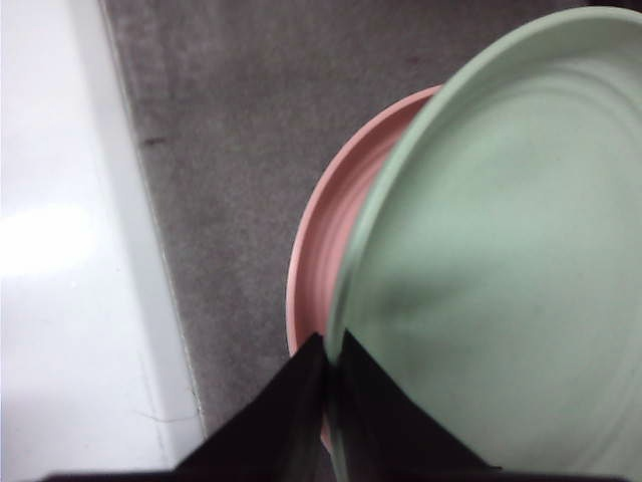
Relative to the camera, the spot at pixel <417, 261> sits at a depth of 14.2 cm.
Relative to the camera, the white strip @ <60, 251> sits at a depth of 19.3 cm.
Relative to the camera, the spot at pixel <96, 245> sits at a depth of 19.6 cm.
